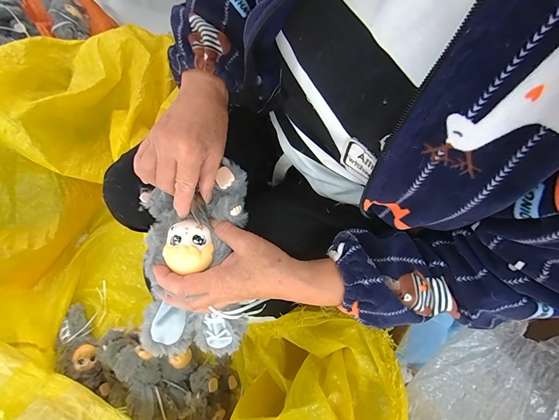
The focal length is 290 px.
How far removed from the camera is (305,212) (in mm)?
357

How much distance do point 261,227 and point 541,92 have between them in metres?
0.283

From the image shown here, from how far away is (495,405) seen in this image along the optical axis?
1.039ft

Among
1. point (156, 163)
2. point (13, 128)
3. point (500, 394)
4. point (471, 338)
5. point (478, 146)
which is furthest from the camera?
point (13, 128)

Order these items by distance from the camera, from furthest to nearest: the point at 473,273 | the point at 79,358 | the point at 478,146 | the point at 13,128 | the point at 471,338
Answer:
the point at 79,358 → the point at 13,128 → the point at 471,338 → the point at 473,273 → the point at 478,146

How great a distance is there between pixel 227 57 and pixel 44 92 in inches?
23.36

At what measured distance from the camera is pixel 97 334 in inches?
26.89

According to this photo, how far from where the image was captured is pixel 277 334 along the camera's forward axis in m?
0.492

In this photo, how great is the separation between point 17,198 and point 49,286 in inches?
9.15

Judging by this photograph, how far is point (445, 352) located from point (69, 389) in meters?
0.602

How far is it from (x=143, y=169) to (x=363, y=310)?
0.811 ft

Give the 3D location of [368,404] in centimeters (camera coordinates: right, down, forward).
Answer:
(12.6, 27.2, 40.5)

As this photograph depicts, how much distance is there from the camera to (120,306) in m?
0.700

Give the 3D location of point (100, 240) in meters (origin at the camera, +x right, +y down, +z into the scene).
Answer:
(-0.460, 0.079, 0.740)

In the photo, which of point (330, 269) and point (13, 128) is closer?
point (330, 269)

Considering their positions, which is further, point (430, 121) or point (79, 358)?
point (79, 358)

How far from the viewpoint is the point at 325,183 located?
33.0 centimetres

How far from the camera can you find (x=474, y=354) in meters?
0.346

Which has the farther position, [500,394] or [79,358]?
[79,358]

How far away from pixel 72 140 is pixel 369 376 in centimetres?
74.6

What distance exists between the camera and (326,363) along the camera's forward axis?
1.452 ft

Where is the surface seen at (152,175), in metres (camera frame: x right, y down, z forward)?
(-0.124, -0.034, 0.282)

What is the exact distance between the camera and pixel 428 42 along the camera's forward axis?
0.592 feet
